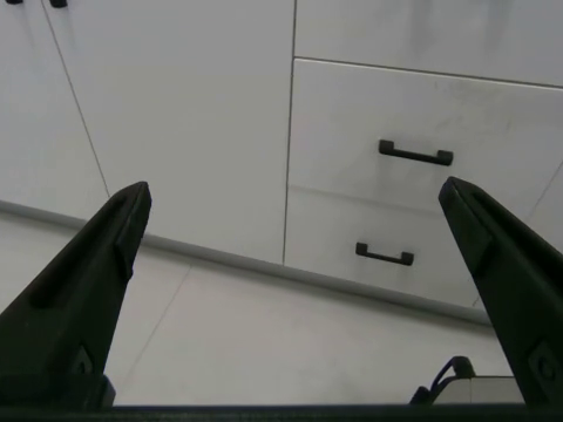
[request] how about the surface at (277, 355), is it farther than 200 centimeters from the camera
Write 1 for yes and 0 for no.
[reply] 0
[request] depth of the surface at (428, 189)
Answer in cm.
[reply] 59.2
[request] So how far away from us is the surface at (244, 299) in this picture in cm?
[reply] 83.9
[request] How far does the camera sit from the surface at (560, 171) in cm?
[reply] 52.8
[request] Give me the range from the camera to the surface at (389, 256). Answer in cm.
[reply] 69.8
